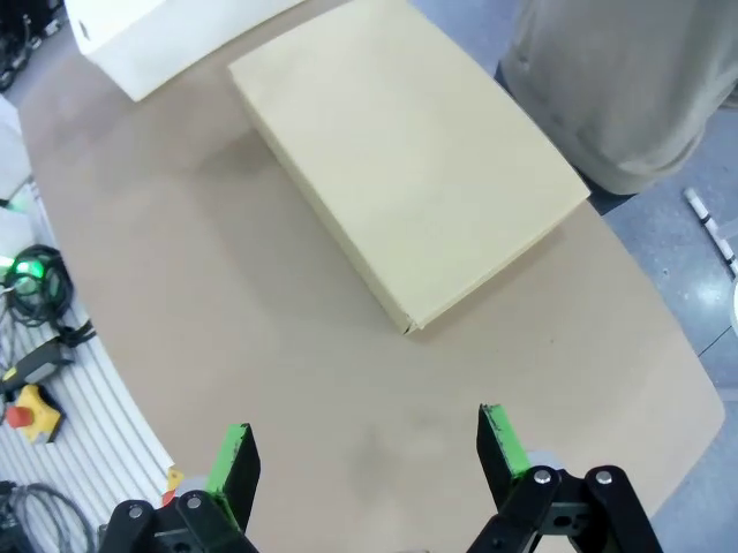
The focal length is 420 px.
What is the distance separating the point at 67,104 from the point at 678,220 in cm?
198.1

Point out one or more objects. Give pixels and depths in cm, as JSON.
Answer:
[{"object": "box", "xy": [404, 190], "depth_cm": 36.1}]

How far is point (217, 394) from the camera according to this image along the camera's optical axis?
451mm

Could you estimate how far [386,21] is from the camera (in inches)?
15.73

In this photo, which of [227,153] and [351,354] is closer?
[351,354]

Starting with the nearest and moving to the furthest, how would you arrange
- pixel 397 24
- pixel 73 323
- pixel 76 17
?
1. pixel 397 24
2. pixel 76 17
3. pixel 73 323

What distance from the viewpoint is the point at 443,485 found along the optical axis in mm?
424

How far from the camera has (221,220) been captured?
49.0cm

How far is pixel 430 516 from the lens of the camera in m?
0.417

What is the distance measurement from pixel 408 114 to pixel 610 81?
311 millimetres

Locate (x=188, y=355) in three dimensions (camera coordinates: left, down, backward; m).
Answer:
(0.211, 0.081, -0.460)

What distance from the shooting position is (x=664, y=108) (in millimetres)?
405

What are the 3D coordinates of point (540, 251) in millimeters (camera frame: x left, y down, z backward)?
(-206, -42, -469)

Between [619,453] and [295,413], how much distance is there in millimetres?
395

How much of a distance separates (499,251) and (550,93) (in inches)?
15.19

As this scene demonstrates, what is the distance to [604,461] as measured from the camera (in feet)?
1.375

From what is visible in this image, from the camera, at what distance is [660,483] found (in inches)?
16.05

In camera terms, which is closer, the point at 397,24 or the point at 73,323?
the point at 397,24
